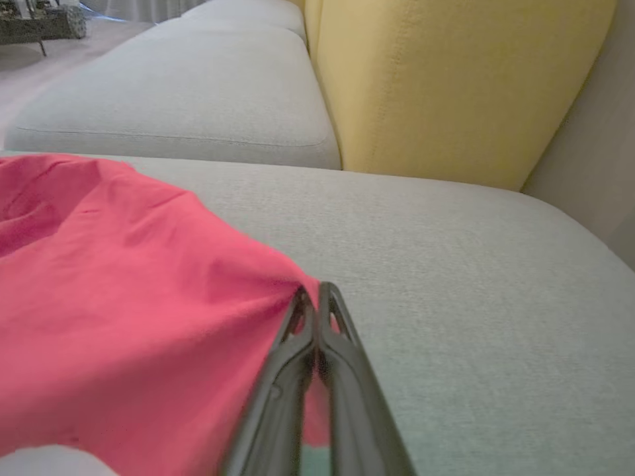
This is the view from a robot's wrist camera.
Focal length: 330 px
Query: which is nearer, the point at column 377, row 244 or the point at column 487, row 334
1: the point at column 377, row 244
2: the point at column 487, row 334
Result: 2: the point at column 487, row 334
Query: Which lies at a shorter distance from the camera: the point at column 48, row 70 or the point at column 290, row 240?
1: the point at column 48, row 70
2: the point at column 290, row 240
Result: 2: the point at column 290, row 240
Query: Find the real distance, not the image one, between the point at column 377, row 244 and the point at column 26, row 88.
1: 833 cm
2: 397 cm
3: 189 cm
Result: 3: 189 cm
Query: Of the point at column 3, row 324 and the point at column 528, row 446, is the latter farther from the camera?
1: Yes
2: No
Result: 1: Yes
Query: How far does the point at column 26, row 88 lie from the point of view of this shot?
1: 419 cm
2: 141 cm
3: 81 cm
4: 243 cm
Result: 2: 141 cm
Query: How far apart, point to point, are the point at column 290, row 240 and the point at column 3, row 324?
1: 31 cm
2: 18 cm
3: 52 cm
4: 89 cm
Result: 2: 18 cm
